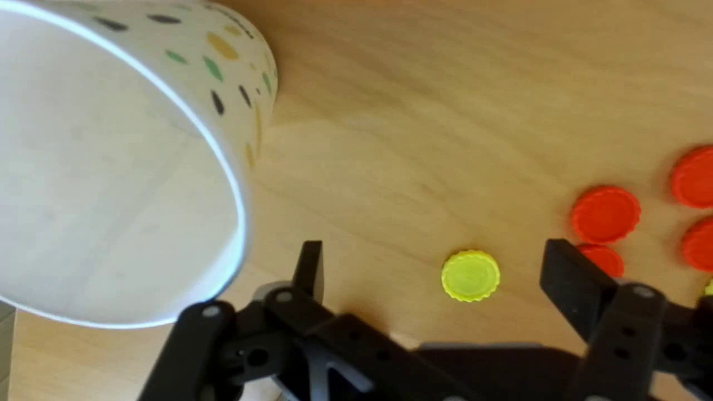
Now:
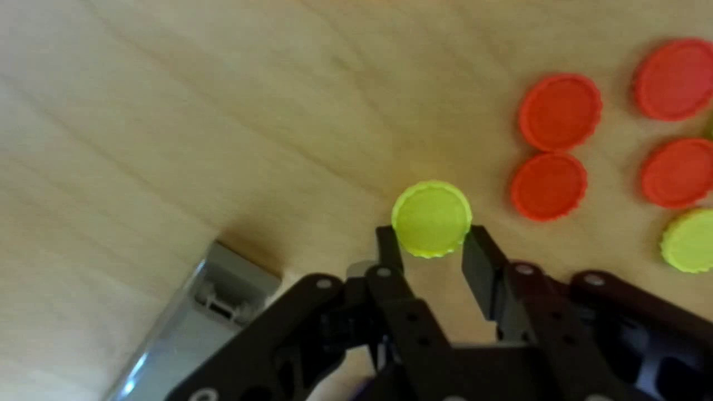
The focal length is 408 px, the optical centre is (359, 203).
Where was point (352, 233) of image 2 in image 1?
[440, 302]
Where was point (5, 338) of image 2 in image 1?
hidden
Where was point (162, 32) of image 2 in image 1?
[292, 181]
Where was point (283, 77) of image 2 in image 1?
[383, 202]
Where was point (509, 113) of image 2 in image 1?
[565, 211]
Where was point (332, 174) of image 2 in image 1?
[422, 263]
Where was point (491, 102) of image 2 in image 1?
[549, 205]
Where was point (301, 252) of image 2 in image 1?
[400, 317]
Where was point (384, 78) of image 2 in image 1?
[461, 196]
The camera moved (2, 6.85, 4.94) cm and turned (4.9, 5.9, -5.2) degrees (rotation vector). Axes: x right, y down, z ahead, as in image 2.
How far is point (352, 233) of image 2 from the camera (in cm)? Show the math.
Same point in image 1: (440, 302)
Lens distortion: small
Corrected for the turn = (440, 302) rotated by (-4.9, -5.9, 5.2) degrees = (388, 343)
Disparity in y = 343 - 233 = 110 px
Pixels from centre = 343 - 203 = 140 px
Depth = (focal length · move down - pixels from centre · move ahead) / disparity = (408 · 6.85 - 140 · 4.94) / 110 = (2794.8 - 691.6) / 110 = 2103.2 / 110 = 19.1 cm
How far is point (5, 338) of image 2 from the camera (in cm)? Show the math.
Same point in image 1: hidden, so can't triangulate
Depth by eye ≈ 21.4 cm
